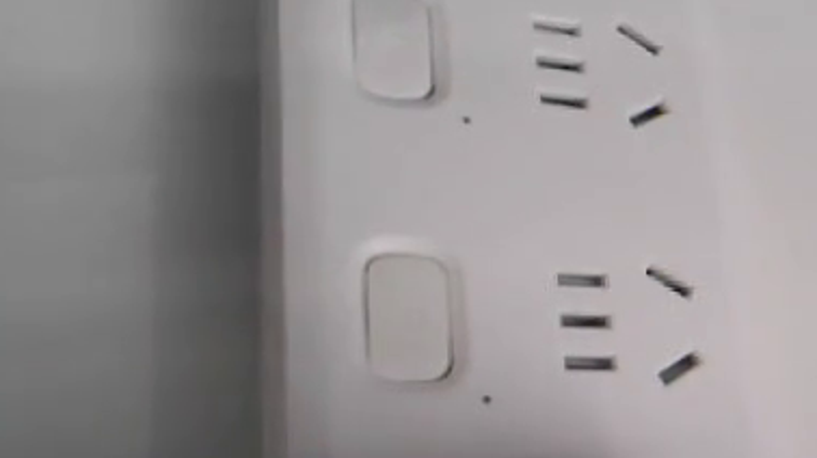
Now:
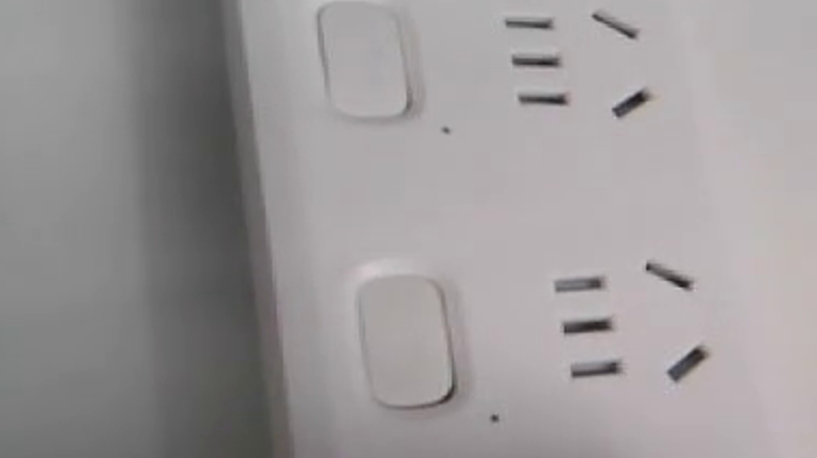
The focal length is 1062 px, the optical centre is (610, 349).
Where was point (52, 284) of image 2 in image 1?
out of view
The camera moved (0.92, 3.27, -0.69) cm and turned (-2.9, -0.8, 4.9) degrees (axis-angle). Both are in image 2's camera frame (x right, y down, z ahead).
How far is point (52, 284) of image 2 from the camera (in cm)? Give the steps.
Match in image 1: out of view, so can't triangulate
Estimated depth ≈ 15.4 cm
